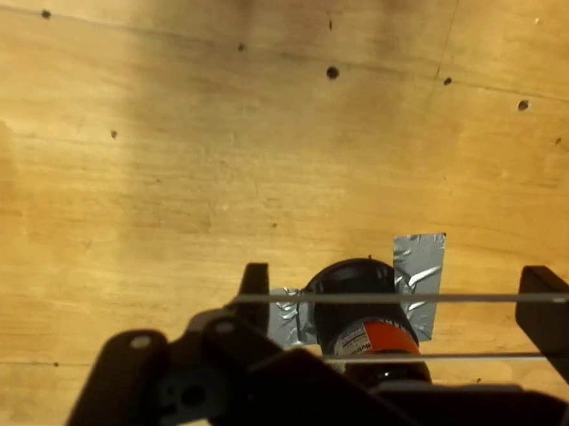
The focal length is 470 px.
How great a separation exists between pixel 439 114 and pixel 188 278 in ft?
0.828

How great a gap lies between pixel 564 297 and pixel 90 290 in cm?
38.1

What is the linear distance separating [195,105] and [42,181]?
0.437 ft

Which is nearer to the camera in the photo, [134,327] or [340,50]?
[340,50]

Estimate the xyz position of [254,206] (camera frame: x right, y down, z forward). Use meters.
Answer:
(-0.025, -0.005, 0.392)

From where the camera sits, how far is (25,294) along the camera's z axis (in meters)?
0.414

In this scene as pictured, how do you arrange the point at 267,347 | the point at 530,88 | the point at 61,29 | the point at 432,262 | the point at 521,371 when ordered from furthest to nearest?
the point at 521,371 → the point at 432,262 → the point at 530,88 → the point at 61,29 → the point at 267,347

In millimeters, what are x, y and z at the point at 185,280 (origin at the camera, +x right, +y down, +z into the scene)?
(-87, 60, 419)

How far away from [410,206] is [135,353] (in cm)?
33.3

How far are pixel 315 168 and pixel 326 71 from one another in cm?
7.7

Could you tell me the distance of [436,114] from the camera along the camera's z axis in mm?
367

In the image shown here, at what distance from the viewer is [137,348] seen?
10.5 cm

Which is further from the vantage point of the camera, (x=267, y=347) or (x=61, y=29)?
(x=61, y=29)

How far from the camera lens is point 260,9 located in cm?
32.5

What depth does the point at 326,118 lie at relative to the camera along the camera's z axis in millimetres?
362

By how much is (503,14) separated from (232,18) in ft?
0.645

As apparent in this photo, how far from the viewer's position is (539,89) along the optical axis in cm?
36.5

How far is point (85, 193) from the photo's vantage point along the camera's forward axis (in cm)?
37.6

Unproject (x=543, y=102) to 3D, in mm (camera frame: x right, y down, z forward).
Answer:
(209, -89, 370)

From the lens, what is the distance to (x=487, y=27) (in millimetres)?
341

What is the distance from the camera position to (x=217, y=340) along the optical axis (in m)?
0.111

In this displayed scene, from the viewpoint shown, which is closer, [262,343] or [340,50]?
[262,343]

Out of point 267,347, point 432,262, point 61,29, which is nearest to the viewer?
point 267,347
